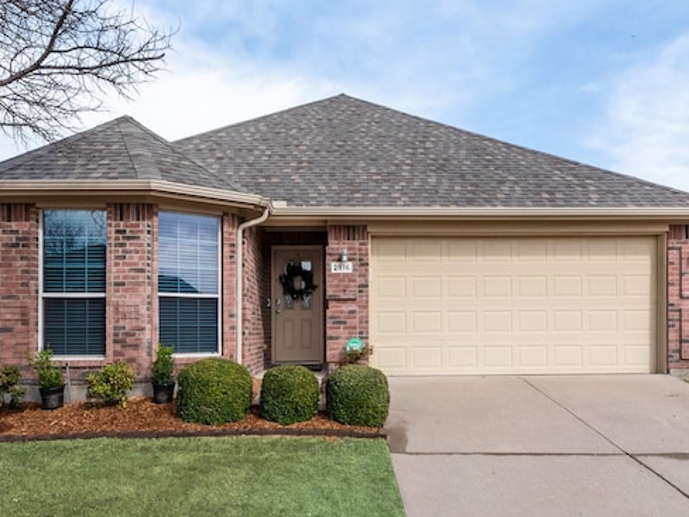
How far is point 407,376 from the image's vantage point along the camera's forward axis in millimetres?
9091

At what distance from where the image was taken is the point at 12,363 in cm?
693

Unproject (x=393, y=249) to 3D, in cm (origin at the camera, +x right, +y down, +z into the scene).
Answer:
(79, -15, 922)

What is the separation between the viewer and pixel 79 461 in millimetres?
5200

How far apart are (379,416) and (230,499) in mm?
2234

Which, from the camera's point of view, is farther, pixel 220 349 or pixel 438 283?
pixel 438 283

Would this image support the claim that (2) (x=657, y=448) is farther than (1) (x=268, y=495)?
Yes

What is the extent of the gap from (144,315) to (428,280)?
4475mm

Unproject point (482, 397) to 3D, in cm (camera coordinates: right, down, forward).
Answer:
(187, 189, 780)

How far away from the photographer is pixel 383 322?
9159 mm

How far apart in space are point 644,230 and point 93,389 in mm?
8480

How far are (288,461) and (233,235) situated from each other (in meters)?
3.64

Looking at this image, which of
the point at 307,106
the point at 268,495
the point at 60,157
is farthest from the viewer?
the point at 307,106

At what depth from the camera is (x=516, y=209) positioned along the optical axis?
29.2 ft

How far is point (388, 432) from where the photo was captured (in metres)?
6.30

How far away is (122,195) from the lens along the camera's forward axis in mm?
6951

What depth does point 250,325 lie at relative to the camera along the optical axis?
28.6 feet

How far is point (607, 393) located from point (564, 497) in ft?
12.5

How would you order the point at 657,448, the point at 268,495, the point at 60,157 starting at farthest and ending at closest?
the point at 60,157 > the point at 657,448 > the point at 268,495

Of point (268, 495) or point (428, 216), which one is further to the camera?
point (428, 216)

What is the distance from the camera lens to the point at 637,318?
9.39 m

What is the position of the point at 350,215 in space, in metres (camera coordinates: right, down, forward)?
(0.10, -0.67, 8.77)

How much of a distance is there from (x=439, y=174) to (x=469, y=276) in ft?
6.43
